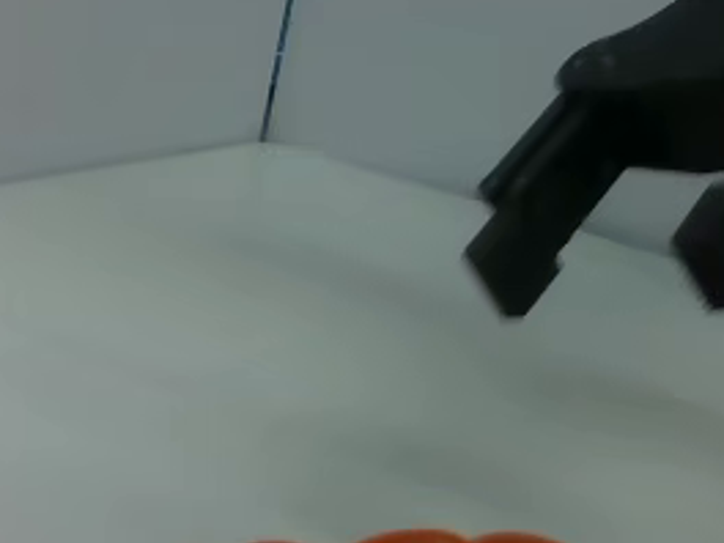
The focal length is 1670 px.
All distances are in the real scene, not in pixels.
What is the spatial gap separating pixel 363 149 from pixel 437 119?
46 millimetres

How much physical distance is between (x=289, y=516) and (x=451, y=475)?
74mm

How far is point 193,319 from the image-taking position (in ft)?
2.014

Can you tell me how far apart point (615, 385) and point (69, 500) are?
265 millimetres

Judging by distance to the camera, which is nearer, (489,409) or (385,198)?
(489,409)

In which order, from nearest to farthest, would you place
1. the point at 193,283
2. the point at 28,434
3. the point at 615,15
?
the point at 28,434 → the point at 193,283 → the point at 615,15

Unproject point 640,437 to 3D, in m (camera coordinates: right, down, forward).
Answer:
(0.098, 0.059, 0.589)

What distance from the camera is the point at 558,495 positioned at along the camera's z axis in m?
0.524

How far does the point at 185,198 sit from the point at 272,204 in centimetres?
4.5

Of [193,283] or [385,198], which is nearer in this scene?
[193,283]

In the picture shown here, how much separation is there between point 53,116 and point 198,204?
0.078 metres

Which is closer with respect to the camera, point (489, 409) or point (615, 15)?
point (489, 409)

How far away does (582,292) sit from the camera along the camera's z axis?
2.489 feet

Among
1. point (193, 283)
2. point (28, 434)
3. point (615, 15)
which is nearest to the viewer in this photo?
point (28, 434)

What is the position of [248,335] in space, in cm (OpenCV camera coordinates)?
(-4.1, 2.3, 60.5)

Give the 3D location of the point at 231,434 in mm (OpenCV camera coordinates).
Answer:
(-40, 50, 511)

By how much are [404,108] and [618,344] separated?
0.262m

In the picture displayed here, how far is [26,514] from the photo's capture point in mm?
430

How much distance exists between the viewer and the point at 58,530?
425 mm

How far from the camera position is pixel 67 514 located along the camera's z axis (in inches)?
17.12

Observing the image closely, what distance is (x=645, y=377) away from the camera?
25.84 inches

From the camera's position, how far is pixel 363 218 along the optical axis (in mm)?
812

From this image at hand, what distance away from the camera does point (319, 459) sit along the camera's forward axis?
506mm
